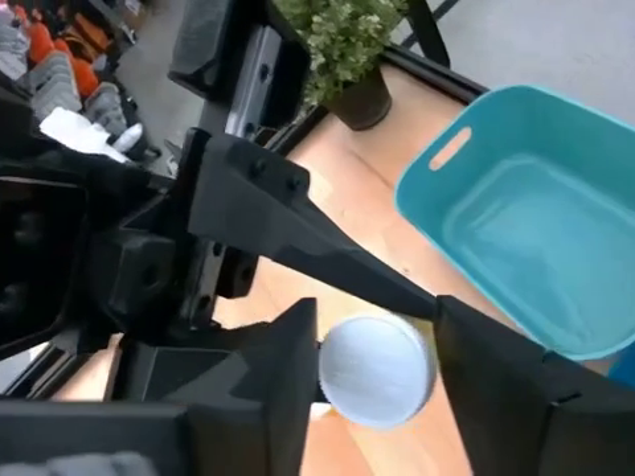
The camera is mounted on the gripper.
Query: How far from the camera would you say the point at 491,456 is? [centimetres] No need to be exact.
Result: roughly 7 cm
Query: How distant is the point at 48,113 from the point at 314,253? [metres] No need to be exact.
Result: roughly 2.57 m
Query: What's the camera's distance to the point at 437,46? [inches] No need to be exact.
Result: roughly 23 in
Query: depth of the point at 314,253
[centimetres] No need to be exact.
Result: roughly 12 cm
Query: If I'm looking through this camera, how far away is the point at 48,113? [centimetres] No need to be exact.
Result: roughly 220 cm
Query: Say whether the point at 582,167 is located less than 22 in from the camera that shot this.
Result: yes
